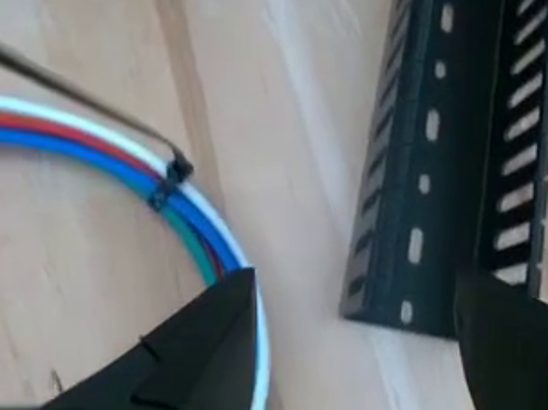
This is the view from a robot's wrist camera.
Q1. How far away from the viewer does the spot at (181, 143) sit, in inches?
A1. 8.6

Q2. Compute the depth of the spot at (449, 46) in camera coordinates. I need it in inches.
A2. 9.0

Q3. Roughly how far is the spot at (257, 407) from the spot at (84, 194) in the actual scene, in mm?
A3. 94

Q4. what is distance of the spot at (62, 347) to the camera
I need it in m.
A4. 0.193

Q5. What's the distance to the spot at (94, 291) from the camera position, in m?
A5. 0.199

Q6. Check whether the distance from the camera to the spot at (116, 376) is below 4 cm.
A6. No.

